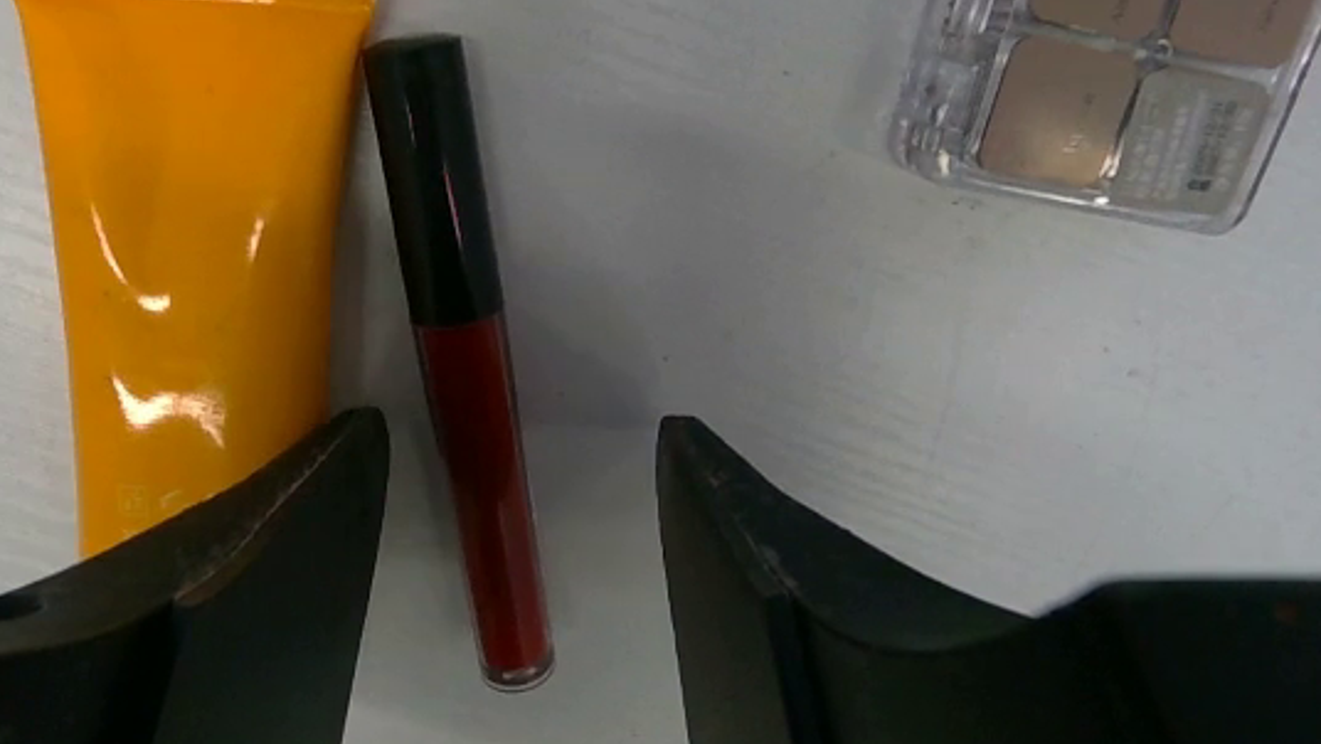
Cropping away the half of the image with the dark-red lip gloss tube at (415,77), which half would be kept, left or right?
right

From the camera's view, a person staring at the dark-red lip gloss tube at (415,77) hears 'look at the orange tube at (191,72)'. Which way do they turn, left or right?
left

